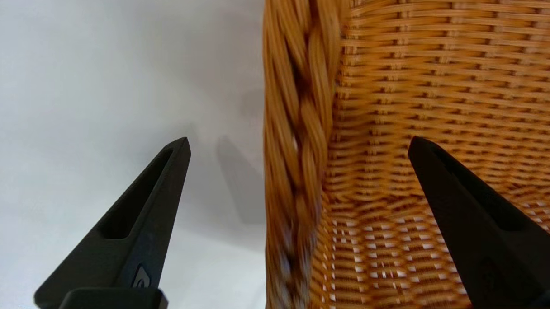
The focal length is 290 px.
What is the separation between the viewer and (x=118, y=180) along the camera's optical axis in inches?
6.43

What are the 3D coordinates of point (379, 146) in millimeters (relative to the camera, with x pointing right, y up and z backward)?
(61, 5, -170)

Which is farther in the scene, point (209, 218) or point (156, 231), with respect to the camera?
point (209, 218)

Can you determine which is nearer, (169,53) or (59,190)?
(169,53)

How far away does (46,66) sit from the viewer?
131 mm

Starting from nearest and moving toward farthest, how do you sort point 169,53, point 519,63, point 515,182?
point 169,53, point 519,63, point 515,182

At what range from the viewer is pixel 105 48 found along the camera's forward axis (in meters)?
0.13

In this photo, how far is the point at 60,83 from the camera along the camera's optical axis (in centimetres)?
13.5

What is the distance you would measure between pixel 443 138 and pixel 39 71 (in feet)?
0.70

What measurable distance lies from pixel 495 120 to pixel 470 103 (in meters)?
0.02

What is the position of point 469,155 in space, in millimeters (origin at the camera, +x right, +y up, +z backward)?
(124, 0, -181)

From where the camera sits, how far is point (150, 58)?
0.14m

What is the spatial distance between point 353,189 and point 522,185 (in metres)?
0.12

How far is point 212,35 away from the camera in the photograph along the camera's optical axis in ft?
0.44

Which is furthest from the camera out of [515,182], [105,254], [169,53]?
[515,182]

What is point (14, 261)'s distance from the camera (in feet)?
0.59

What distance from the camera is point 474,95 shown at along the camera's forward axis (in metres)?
0.16

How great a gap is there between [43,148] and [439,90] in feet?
0.69

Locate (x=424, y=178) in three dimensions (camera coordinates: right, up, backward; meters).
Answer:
(0.057, -0.009, -0.110)

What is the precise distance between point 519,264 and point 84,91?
0.562 ft

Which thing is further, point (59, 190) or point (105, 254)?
point (59, 190)

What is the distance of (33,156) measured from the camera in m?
0.15

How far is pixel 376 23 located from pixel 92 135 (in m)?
0.15
